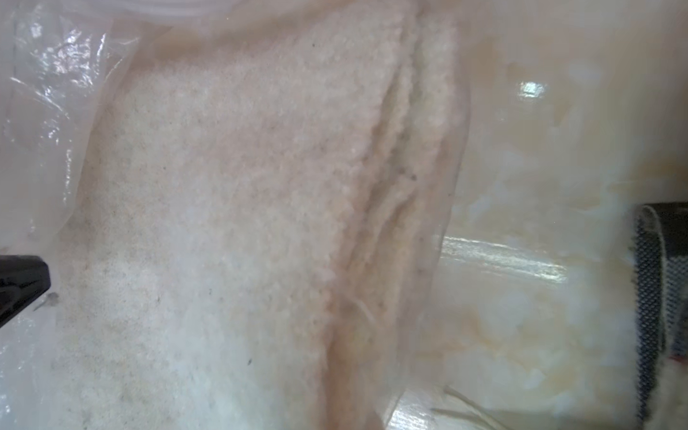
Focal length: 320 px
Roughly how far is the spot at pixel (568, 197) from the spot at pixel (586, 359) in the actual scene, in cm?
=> About 8.0cm
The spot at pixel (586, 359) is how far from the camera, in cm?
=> About 18.2cm
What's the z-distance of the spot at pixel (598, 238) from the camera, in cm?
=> About 18.3cm
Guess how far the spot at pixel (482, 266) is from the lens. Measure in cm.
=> About 19.0cm
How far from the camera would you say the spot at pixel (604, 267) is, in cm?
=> About 18.2cm
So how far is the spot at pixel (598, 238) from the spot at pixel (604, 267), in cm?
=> About 1.5cm
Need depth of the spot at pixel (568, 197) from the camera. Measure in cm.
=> About 18.6cm
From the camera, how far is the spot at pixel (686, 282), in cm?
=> About 16.2cm
